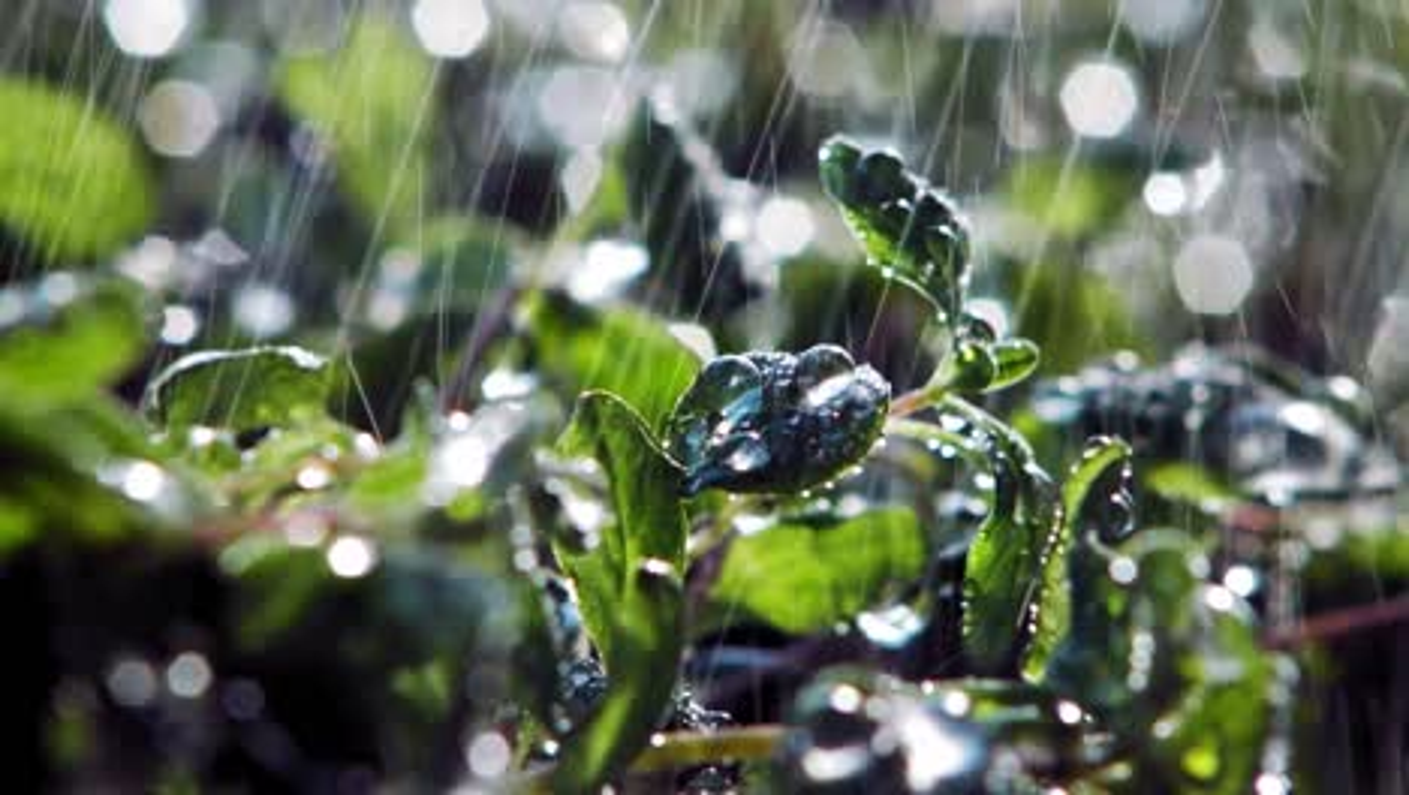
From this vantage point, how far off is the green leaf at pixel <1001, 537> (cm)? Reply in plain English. Looking through the camera, the green leaf at pixel <1001, 537> is about 25 cm away.
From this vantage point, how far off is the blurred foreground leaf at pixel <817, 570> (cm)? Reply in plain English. Looking through the camera, the blurred foreground leaf at pixel <817, 570> is about 27 cm away.
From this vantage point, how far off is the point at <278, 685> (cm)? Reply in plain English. Looking through the camera, the point at <278, 685> is about 19 cm away.
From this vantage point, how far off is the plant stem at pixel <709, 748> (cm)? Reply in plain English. Looking through the camera, the plant stem at pixel <709, 748> is about 24 cm away.
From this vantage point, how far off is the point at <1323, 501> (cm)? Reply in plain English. Looking through the camera, the point at <1323, 501> is about 32 cm away.
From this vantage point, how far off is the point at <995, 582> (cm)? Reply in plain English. Looking through the camera, the point at <995, 582> is about 25 cm away.
